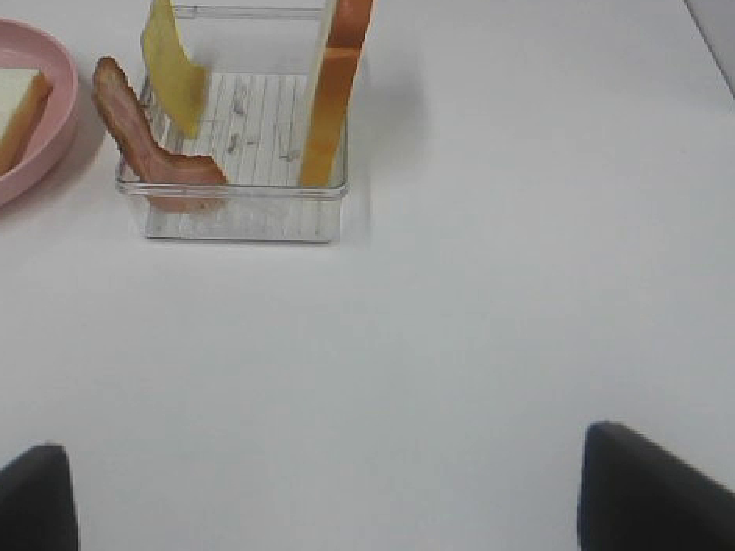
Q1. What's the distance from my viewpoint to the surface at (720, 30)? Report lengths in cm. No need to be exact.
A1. approx. 61 centimetres

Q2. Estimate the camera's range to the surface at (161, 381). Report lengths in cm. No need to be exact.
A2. approx. 40 centimetres

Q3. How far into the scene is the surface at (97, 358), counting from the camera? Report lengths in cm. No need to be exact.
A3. approx. 41 centimetres

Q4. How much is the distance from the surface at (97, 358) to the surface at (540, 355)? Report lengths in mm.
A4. approx. 239 millimetres

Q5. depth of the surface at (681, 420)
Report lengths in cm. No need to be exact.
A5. approx. 41 centimetres

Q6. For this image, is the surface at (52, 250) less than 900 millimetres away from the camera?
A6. yes

